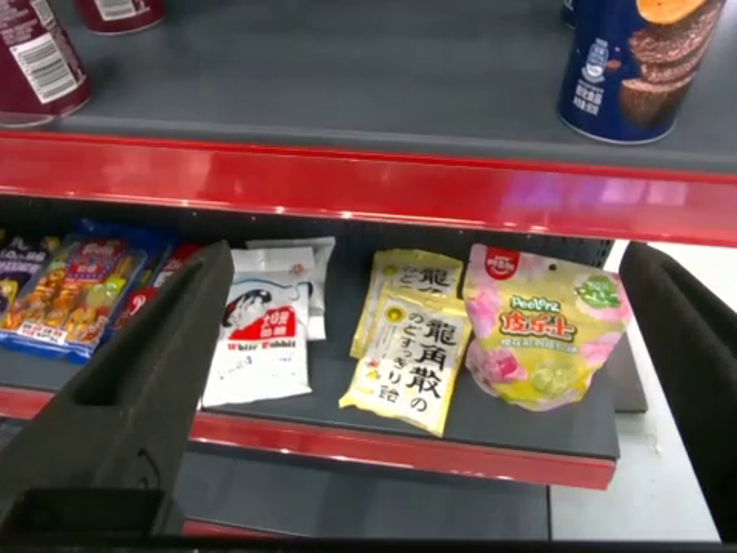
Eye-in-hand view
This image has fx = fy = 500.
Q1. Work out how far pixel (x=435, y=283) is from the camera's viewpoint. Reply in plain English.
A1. 28.5 inches.

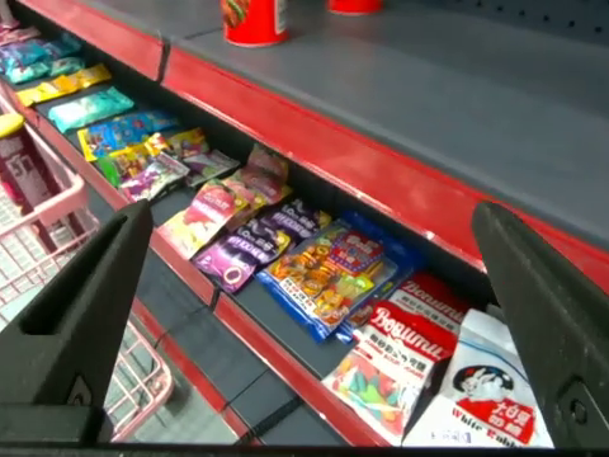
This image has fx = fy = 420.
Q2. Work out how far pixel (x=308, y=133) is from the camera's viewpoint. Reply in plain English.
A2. 13.0 inches.

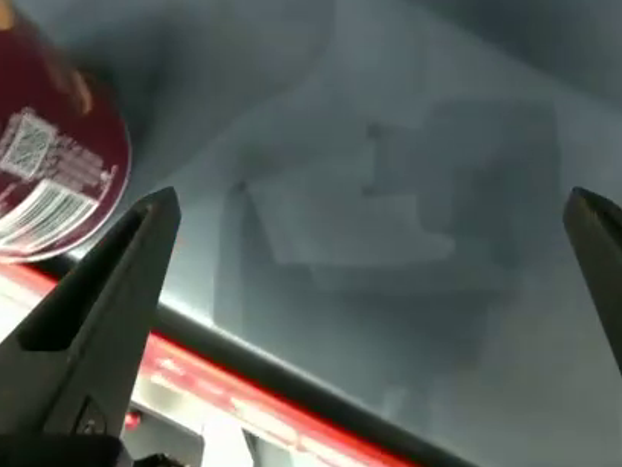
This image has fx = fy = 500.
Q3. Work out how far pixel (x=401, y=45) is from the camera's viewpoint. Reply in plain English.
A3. 7.1 inches.

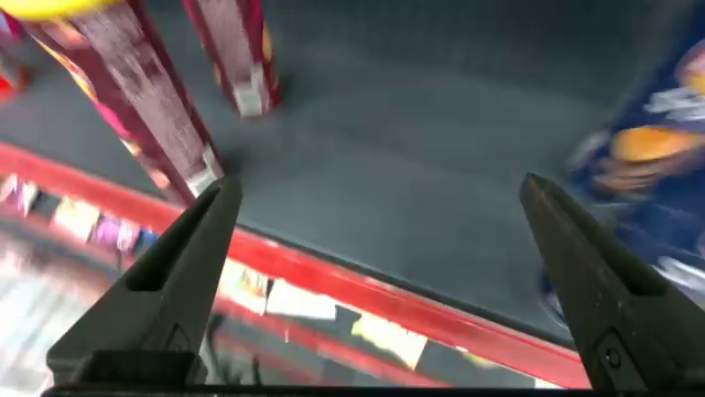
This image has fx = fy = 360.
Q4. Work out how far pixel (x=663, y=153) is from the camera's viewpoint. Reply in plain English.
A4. 10.6 inches.

